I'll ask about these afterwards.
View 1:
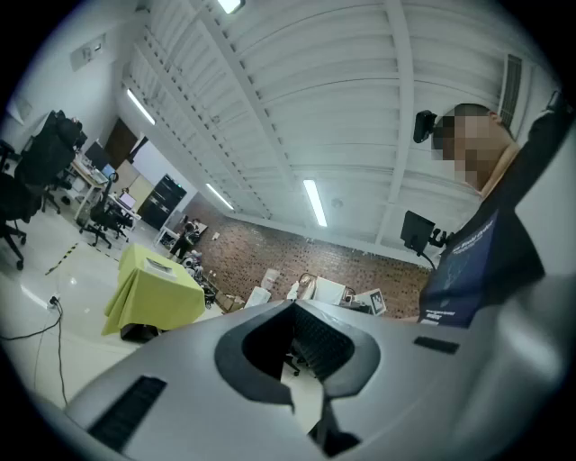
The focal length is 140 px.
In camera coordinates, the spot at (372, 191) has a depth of 2.00m.
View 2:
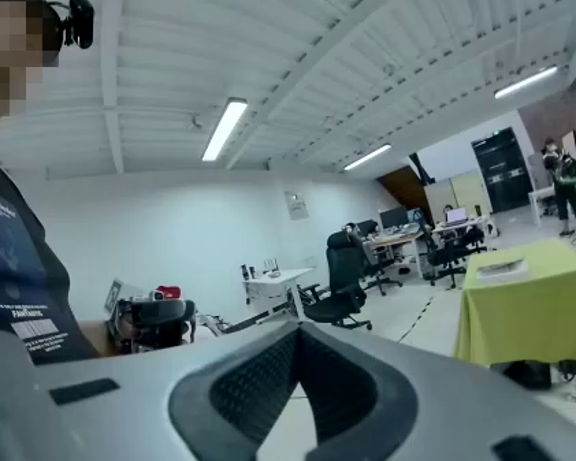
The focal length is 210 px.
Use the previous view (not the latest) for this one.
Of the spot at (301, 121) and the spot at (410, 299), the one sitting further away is the spot at (410, 299).
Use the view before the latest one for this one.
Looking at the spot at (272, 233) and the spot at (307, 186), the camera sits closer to the spot at (307, 186).
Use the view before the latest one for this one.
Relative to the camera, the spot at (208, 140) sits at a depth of 2.28m.
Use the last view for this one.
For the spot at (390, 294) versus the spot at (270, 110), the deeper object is the spot at (390, 294).
